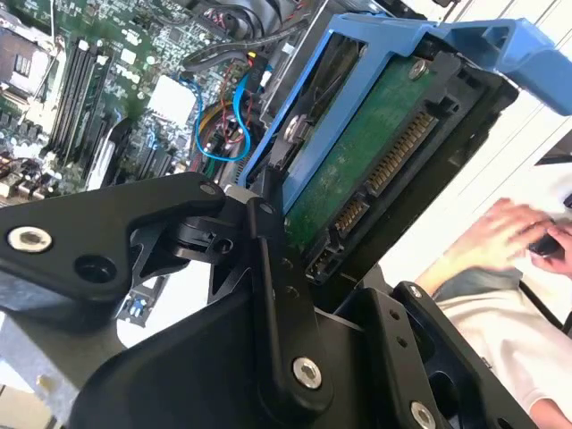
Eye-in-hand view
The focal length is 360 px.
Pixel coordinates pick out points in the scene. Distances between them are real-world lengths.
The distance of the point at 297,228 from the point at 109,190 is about 6.4 centimetres.
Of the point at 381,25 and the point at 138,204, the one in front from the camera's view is the point at 138,204.
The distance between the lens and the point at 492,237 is 62.1 centimetres.
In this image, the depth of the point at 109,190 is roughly 8.6 centimetres.
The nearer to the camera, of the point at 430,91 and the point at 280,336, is the point at 280,336.
